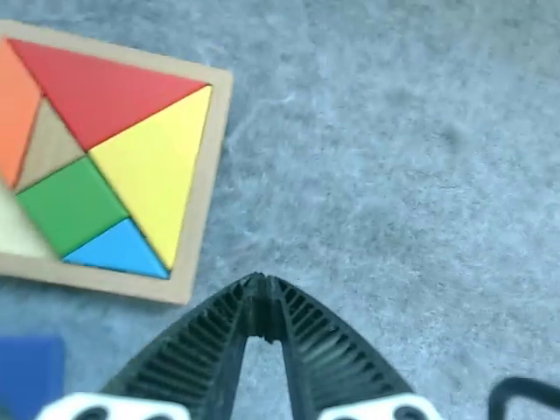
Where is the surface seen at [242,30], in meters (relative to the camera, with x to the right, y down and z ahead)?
(-0.026, -0.100, 0.220)

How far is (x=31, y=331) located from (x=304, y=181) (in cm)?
14.4

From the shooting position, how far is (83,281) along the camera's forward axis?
6.89 inches

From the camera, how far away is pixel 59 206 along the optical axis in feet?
0.58

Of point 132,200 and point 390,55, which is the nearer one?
point 132,200

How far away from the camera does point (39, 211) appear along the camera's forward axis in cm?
17.5

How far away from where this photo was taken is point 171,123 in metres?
0.19

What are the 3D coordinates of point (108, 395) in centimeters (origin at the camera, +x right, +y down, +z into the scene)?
(-3.4, 3.5, 7.5)

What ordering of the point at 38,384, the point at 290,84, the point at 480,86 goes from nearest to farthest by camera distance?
the point at 38,384, the point at 290,84, the point at 480,86

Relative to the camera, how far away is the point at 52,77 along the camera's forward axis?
7.37 inches

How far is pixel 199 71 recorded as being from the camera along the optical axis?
0.662 feet

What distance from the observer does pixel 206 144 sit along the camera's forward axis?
0.639 ft

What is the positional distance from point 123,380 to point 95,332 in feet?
0.38

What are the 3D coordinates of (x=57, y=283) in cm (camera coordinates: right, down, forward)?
(-10.6, 3.4, 18.1)

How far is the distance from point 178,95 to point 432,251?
15.4 centimetres

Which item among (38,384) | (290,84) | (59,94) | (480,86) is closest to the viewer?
(38,384)

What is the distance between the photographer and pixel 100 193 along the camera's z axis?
181mm

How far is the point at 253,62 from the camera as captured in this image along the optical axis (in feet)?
0.71

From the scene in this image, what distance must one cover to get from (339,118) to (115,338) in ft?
0.51

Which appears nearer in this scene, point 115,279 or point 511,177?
point 115,279

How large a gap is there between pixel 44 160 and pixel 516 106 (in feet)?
0.85

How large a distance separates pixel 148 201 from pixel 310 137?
89 mm

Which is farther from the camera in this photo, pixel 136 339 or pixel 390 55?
pixel 390 55
